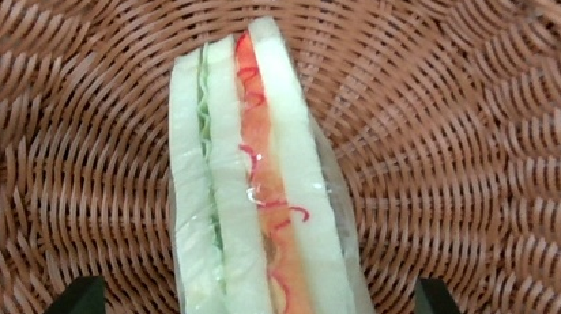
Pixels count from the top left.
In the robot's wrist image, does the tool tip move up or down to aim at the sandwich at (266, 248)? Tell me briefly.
Up, toward the sandwich at (266, 248).
